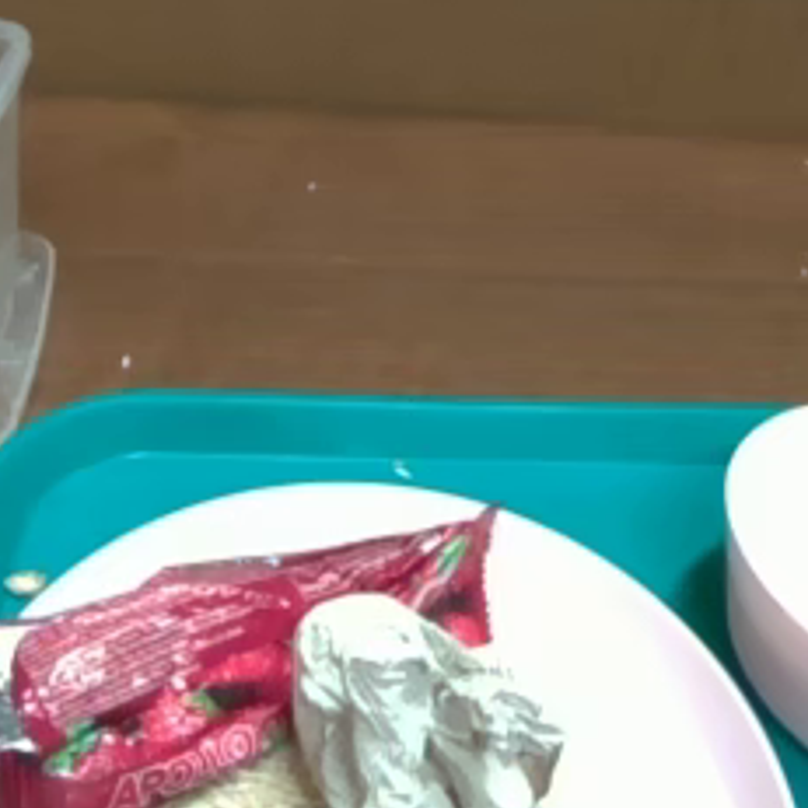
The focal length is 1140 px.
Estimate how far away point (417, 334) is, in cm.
43.6
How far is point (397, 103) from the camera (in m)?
0.616
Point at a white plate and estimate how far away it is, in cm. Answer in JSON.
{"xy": [673, 802], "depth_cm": 26.3}
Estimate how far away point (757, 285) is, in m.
0.489
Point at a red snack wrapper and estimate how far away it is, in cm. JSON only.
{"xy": [152, 680], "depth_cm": 23.4}
